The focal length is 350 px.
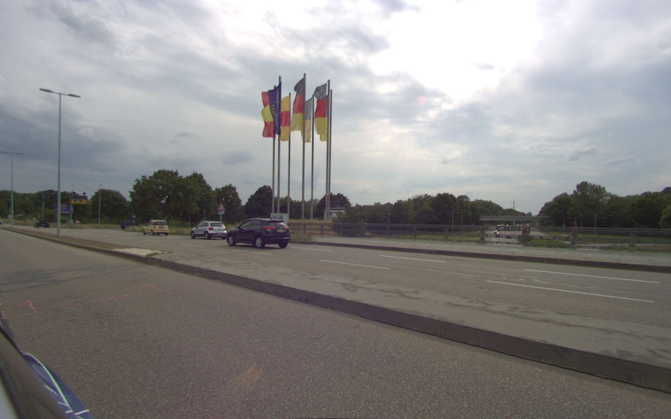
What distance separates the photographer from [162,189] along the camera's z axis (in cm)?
7082

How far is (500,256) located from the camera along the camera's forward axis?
589 inches

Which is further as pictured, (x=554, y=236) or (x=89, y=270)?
(x=554, y=236)

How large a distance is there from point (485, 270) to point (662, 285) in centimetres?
374

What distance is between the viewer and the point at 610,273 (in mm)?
10236

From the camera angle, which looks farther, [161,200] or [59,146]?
[161,200]

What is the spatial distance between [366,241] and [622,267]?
12.2m

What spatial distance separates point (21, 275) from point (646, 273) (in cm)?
1663

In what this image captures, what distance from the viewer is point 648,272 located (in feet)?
35.0

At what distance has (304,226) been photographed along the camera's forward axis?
17.5 meters

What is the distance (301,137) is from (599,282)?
45136 mm

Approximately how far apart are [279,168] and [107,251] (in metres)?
33.6

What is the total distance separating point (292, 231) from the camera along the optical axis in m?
17.2

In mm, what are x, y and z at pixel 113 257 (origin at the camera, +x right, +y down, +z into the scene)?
(-6931, 1523, 11153)

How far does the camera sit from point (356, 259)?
11.9 meters

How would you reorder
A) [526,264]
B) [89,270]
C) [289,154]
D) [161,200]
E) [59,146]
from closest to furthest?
1. [89,270]
2. [526,264]
3. [59,146]
4. [289,154]
5. [161,200]

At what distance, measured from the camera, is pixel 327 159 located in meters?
46.7

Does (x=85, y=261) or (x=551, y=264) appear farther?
(x=551, y=264)

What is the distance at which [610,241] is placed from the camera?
53.0 ft

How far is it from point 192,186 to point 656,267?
7565 cm

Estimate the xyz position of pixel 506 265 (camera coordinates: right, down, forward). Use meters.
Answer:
(5.91, 1.85, 11.70)

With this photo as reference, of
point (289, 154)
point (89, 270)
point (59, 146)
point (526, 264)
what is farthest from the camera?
point (289, 154)

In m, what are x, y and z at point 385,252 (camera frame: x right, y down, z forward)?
(2.44, 1.93, 15.50)
